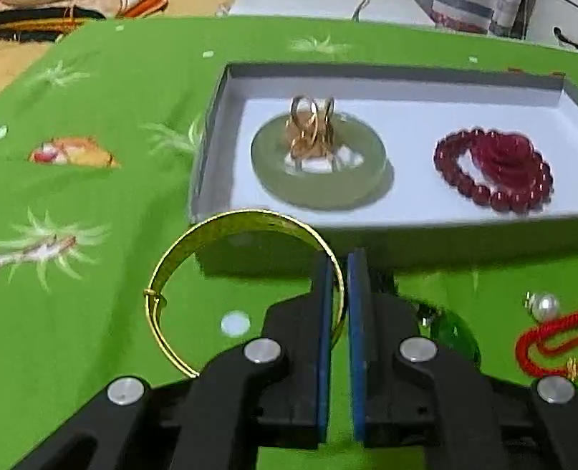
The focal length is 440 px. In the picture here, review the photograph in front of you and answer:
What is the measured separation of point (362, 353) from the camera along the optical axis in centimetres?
8.1

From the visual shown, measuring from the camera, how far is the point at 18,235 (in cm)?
21.5

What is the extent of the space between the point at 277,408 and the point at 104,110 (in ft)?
0.98

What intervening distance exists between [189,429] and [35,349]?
0.15m

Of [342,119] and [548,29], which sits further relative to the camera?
[548,29]

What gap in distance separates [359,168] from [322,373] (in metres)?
0.17

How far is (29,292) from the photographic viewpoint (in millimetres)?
189

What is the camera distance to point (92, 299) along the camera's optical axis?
0.19 meters

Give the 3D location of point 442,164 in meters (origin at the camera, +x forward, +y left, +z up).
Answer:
(0.253, -0.093, 0.041)

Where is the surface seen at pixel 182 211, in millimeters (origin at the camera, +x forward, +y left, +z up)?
(234, 57, 11)

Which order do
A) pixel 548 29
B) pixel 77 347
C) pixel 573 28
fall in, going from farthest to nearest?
pixel 548 29 → pixel 573 28 → pixel 77 347

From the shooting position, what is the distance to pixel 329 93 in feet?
1.04

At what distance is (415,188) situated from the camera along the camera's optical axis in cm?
25.0

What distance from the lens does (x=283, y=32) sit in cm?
43.6

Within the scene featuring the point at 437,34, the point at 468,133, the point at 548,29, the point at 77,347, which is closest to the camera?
the point at 77,347

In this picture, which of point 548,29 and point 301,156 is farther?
point 548,29

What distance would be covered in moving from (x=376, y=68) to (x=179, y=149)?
157mm

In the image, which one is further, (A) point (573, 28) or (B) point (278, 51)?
(A) point (573, 28)

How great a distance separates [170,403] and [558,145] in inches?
12.81

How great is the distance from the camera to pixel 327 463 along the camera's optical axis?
145 mm

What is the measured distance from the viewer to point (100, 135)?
0.28 m

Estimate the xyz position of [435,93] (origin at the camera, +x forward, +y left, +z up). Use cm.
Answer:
(32.0, -11.5, 10.9)

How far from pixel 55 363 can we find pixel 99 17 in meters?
0.94
